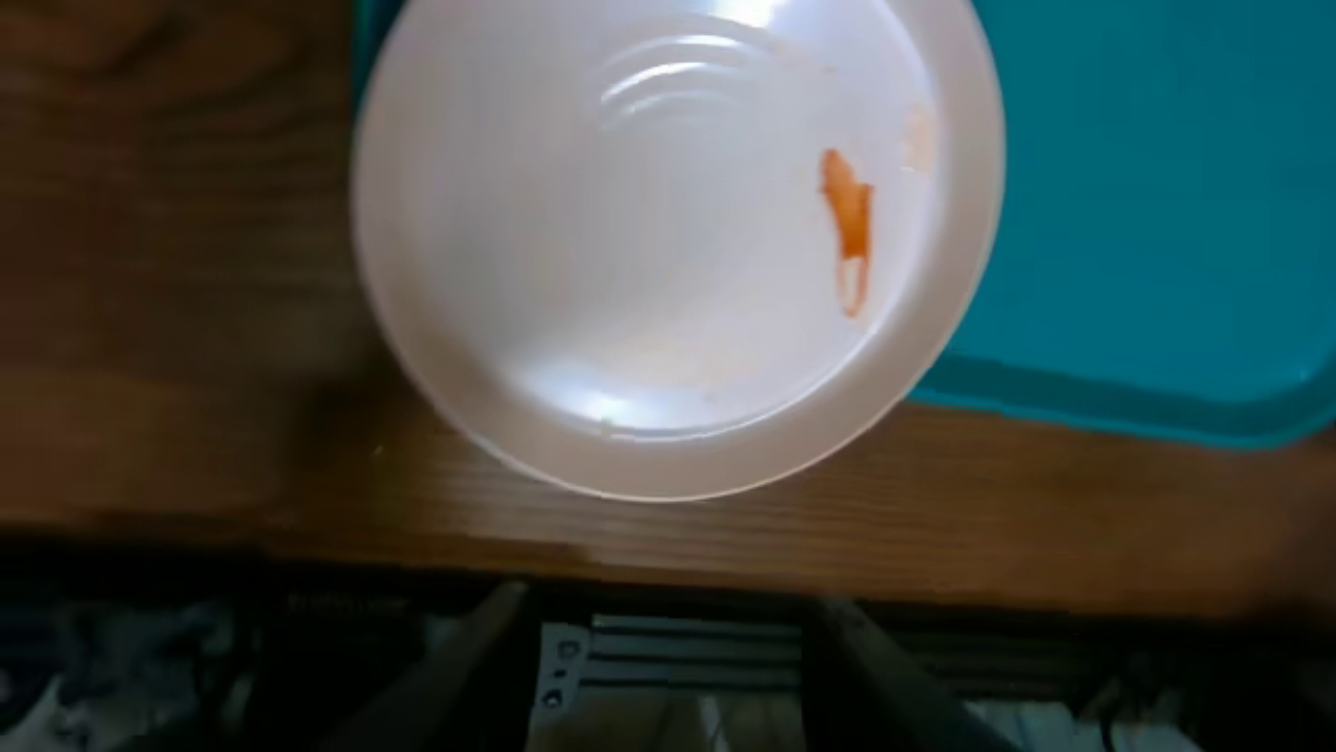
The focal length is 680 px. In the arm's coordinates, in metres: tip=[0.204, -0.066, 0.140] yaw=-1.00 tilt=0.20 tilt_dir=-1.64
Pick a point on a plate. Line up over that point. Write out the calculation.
Plate: at (679, 180)
Going straight down, the gripper lands at: (595, 242)
Error right in the picture ~ 0.027 m
Error up in the picture ~ 0.017 m
Picture right, in the arm's axes = (cos(yaw), sin(yaw)) = (cos(-1.00), sin(-1.00)) = (0.540, -0.841)
Picture up, in the arm's axes = (-sin(yaw), cos(yaw)) = (0.841, 0.540)
Move = error right * picture right + error up * picture up = 0.027 * (0.540, -0.841) + 0.017 * (0.841, 0.540) = (0.029, -0.014) m
Goal = tip + move = (0.204, -0.066) + (0.029, -0.014) = (0.233, -0.080) m
Length of the move = sqrt(0.029**2 + (-0.014)**2) = 0.032 m
Lined up before moving (within 0.02 m)? 0.032 >= 0.02, so no
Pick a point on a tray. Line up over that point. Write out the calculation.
Tray: at (1149, 331)
Going straight down, the gripper lands at: (595, 242)
Error right in the picture ~ 0.225 m
Error up in the picture ~ -0.053 m
Picture right, in the arm's axes = (cos(yaw), sin(yaw)) = (cos(-1.00), sin(-1.00)) = (0.540, -0.841)
Picture up, in the arm's axes = (-sin(yaw), cos(yaw)) = (0.841, 0.540)
Move = error right * picture right + error up * picture up = 0.225 * (0.540, -0.841) + (-0.053) * (0.841, 0.540) = (0.077, -0.218) m
Goal = tip + move = (0.204, -0.066) + (0.077, -0.218) = (0.281, -0.284) m
Length of the move = sqrt(0.077**2 + (-0.218)**2) = 0.231 m
Lined up before moving (within 0.02 m)? 0.231 >= 0.02, so no
